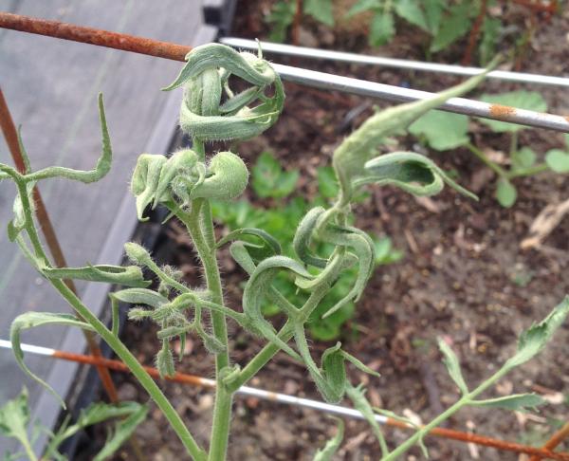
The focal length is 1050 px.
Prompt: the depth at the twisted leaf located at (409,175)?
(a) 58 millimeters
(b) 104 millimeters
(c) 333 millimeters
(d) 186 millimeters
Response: c

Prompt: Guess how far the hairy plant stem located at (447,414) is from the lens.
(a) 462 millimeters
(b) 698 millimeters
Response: a

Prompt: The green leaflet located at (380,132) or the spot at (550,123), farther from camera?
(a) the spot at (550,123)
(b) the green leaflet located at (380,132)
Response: a

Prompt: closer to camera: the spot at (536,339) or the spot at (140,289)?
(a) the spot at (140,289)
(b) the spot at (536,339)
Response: a

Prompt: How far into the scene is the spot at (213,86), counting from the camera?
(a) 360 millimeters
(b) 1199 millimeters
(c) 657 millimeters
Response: a

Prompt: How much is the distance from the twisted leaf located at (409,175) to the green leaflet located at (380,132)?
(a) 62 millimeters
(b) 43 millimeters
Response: b

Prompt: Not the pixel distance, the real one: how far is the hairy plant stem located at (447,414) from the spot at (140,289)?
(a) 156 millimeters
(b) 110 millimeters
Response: a

